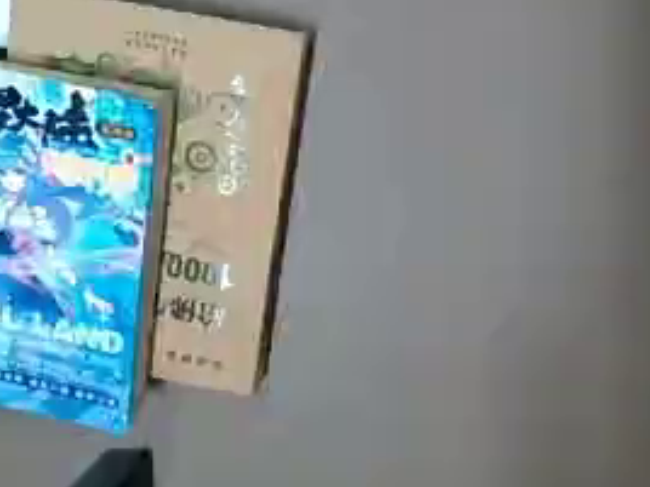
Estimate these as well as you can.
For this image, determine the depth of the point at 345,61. around 0.559 m
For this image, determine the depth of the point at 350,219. around 0.588 m
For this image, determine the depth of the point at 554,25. around 0.530 m
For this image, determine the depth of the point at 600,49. around 0.530 m
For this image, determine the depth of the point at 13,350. around 0.620 m
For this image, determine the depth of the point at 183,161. around 0.581 m
